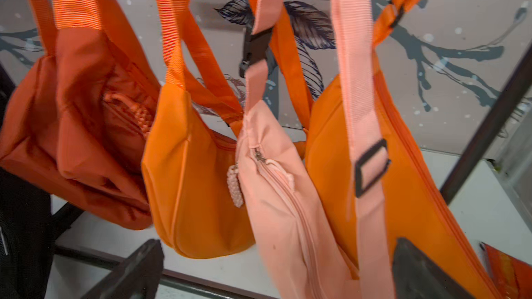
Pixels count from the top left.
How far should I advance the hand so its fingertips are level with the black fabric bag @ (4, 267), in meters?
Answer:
0.099
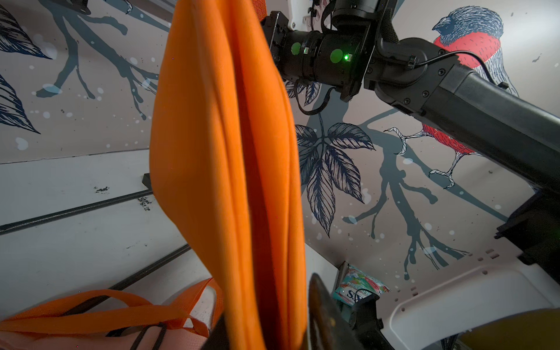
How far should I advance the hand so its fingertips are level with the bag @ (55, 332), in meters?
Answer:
0.062
